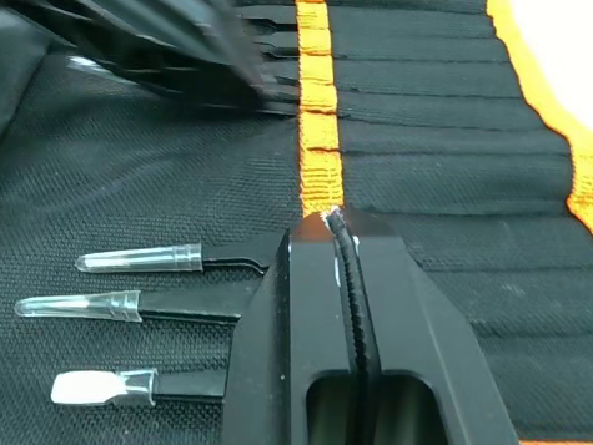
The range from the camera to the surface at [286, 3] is 17.5 cm.
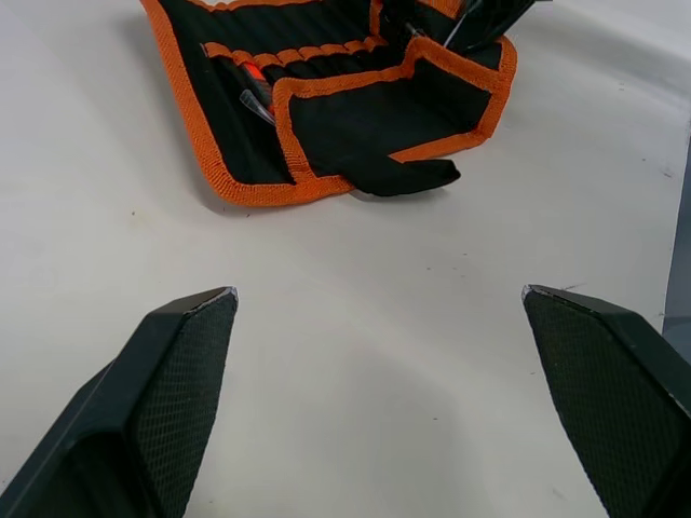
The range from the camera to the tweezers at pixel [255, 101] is 19.6 cm.
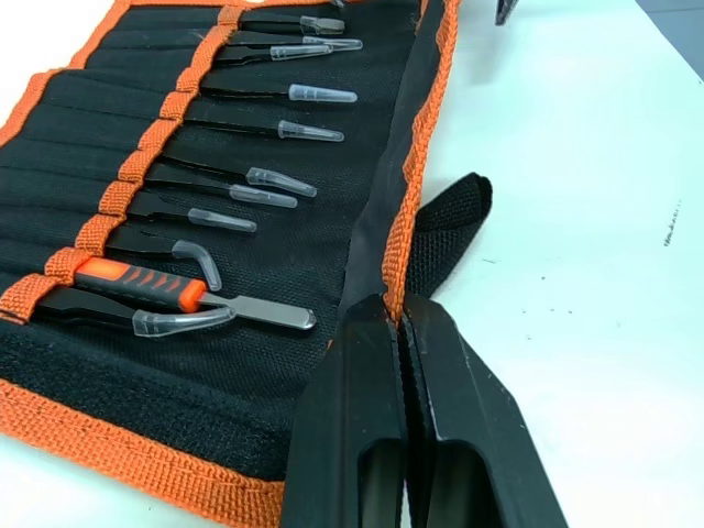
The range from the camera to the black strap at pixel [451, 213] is 13.0 cm.
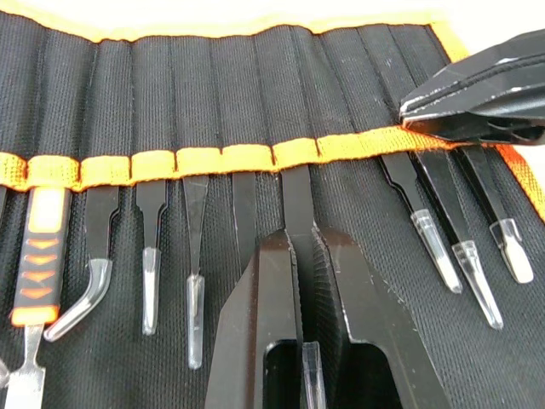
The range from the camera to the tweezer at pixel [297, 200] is 10.6 cm.
